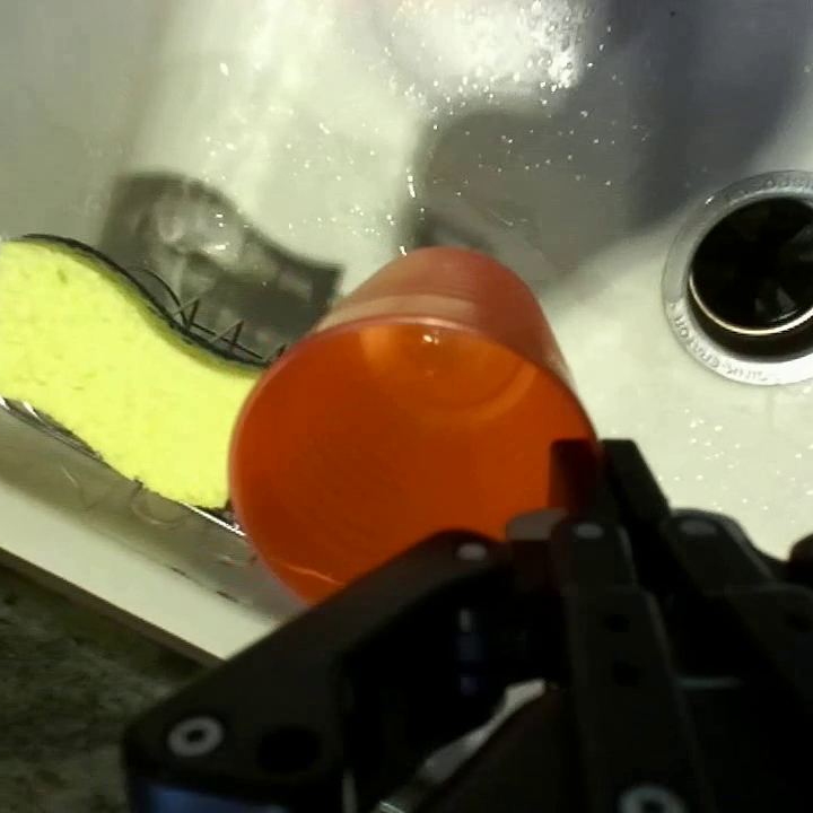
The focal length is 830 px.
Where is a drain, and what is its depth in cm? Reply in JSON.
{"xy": [781, 258], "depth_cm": 43.8}
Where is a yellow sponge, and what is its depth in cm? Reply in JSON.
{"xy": [85, 353], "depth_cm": 32.3}
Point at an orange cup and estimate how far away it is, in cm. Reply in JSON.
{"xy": [335, 449], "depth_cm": 20.6}
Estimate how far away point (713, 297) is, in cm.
44.8
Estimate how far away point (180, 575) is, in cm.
34.6
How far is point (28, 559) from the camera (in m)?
0.334
